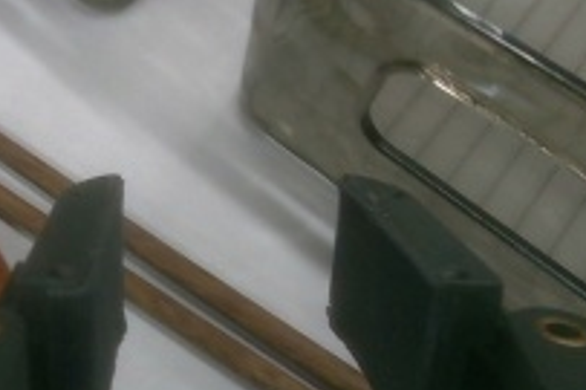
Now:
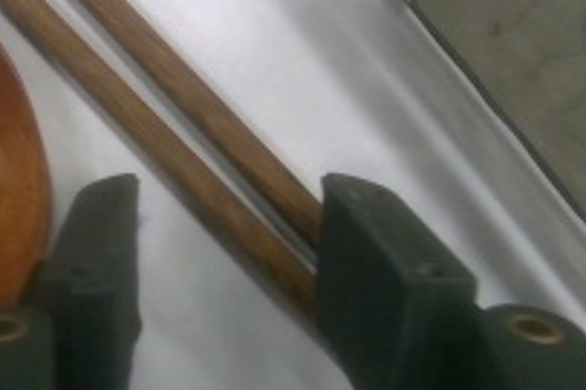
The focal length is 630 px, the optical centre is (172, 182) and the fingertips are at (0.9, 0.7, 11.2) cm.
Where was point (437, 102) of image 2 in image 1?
[304, 195]
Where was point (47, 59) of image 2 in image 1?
[14, 227]
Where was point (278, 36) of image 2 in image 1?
[177, 174]
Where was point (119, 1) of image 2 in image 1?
[58, 175]
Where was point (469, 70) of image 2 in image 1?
[319, 167]
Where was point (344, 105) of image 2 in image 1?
[237, 212]
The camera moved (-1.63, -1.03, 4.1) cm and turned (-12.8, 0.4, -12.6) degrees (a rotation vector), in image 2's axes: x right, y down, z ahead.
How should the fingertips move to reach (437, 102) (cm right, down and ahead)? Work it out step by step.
In image 1: (304, 195)
Lens distortion: small
Corrected for the turn = (304, 195) rotated by (12.8, -0.4, 12.6) degrees = (311, 83)
Shift in x = 311 − 437 = -126 px
Pixels from centre = 311 − 172 = 139 px
Depth = (focal length × move right − pixels from centre × move ahead) ÷ shift = (630 × (-1.63) − 139 × 4.1) ÷ (-126) = (-1026.9 − 569.9) ÷ (-126) = -1596.8 ÷ (-126) = 12.7 cm
Right of the camera = (x − centre x) × depth ÷ focal length = (437 − 172) × 12.7 ÷ 630 = 5.3 cm
Down from the camera = (y − centre y) × depth ÷ focal length = (102 − 182) × 12.7 ÷ 630 = -1.6 cm
From the fingertips = (right, down, depth) − fingertips = (5.3, -1.6, 12.7) − (0.9, 0.7, 11.2) = (4.4, -2.3, 1.5) cm
If I closed now, would that point be between the fingertips? no
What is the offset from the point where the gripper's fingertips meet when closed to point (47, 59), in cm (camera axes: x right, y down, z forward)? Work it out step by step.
In image 1: (14, 227)
Lens distortion: small
Corrected for the turn = (14, 227) rotated by (12.8, -0.4, 12.6) degrees = (16, 50)
Shift in x = 16 − 47 = -31 px
Pixels from centre = 16 − 172 = -156 px
Depth = (focal length × move right − pixels from centre × move ahead) ÷ shift = (630 × (-1.63) − (-156) × 4.1) ÷ (-31) = (-1026.9 − (-639.6)) ÷ (-31) = -387.3 ÷ (-31) = 12.5 cm
Right of the camera = (x − centre x) × depth ÷ focal length = (47 − 172) × 12.5 ÷ 630 = -2.5 cm
Down from the camera = (y − centre y) × depth ÷ focal length = (59 − 182) × 12.5 ÷ 630 = -2.4 cm
From the fingertips = (right, down, depth) − fingertips = (-2.5, -2.4, 12.5) − (0.9, 0.7, 11.2) = (-3.4, -3.1, 1.3) cm
If I closed now, would that point be between the fingertips? no
